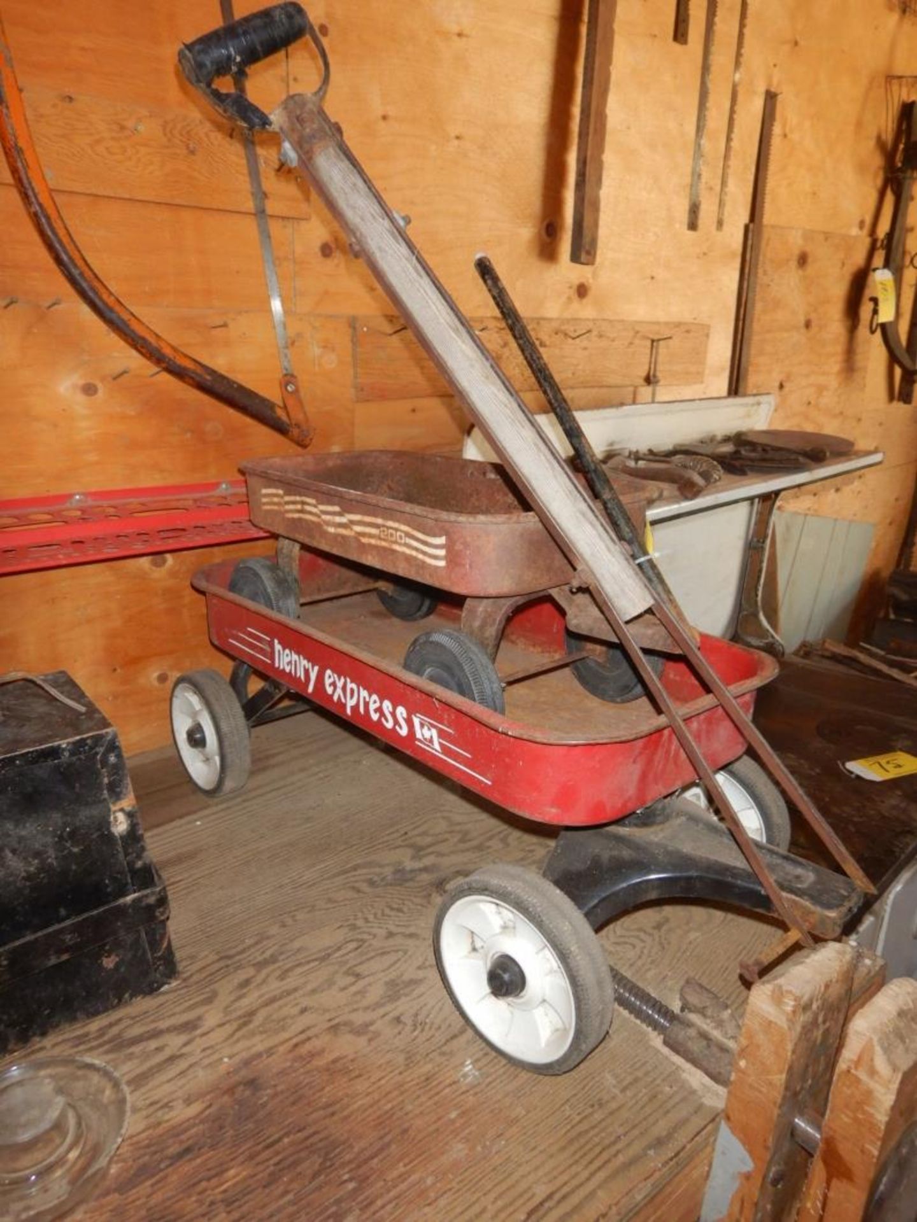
### Would you mind estimating how wide the wooden block seen at [555, 342] is? (in feet)
0.4ft

### how long the wooden block seen at [555, 342] in real life
(in feet)
2.0ft

### Which is closer to where the photo was taken from, the wooden block seen at [555, 342] or the black rubber tire seen at [560, 944]?
The black rubber tire

